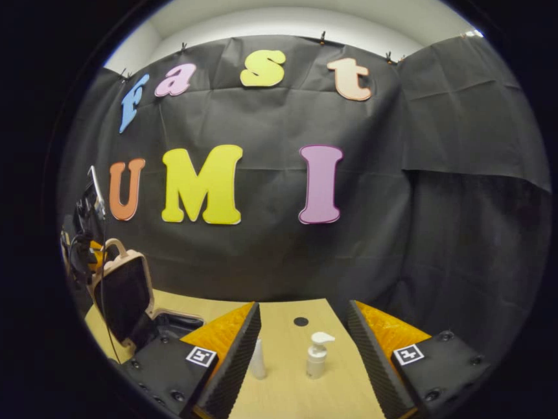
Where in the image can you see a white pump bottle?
[315,355]

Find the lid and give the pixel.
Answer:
[126,293]

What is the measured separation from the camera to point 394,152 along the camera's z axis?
0.837 m

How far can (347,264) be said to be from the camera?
83.8 cm

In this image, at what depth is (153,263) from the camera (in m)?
0.787

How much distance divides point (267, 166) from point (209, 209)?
0.952 ft

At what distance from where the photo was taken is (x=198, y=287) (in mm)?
810

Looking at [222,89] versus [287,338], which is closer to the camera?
[287,338]

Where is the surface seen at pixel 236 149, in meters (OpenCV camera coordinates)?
(-0.169, -0.266, 0.791)

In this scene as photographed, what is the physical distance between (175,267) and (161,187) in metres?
0.382

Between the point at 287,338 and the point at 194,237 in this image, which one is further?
the point at 194,237

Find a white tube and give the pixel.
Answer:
(257, 359)

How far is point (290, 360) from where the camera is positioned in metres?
0.466

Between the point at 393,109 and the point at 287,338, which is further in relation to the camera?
the point at 393,109

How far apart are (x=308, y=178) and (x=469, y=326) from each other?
3.215 feet

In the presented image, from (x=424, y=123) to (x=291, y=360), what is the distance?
1.174m

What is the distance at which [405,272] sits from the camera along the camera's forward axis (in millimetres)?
855

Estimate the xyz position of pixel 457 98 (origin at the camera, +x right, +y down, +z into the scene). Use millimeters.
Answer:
(717, -570, 538)

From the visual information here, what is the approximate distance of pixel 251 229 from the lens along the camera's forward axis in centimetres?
80.5

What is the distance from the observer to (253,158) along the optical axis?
80.1 cm
